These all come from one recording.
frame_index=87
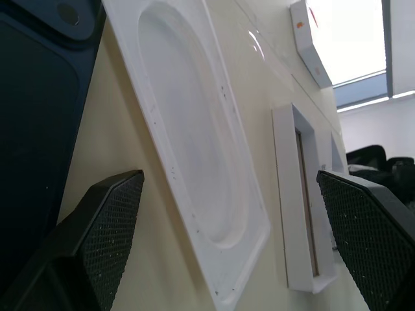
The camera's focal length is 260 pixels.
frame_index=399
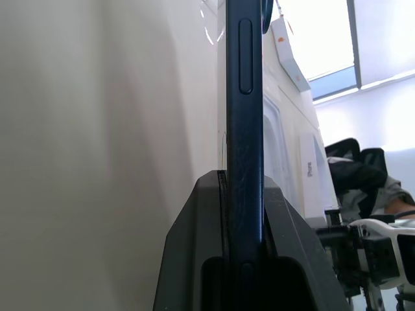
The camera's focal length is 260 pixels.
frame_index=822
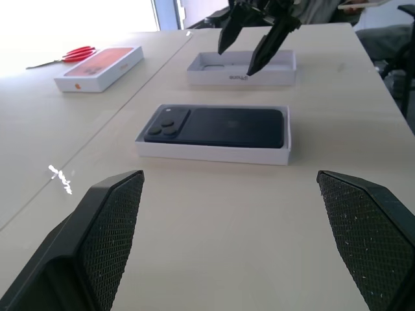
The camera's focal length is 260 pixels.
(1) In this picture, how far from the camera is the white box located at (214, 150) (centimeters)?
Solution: 27.2
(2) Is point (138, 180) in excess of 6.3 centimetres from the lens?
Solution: Yes.
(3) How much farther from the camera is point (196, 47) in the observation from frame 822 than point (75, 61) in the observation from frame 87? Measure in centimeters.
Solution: 51.1
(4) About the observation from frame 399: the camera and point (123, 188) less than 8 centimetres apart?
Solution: No.
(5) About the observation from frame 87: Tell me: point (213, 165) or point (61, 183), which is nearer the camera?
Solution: point (61, 183)
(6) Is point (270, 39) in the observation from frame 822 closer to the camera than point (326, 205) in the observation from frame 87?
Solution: No.
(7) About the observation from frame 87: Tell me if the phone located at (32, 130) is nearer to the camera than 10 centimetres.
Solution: Yes.
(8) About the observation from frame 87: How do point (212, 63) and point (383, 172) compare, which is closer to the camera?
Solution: point (212, 63)
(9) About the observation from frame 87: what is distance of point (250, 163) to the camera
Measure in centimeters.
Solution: 19.2
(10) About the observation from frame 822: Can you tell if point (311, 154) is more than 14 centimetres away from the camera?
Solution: Yes.
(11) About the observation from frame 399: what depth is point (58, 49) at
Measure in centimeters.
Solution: 10.1
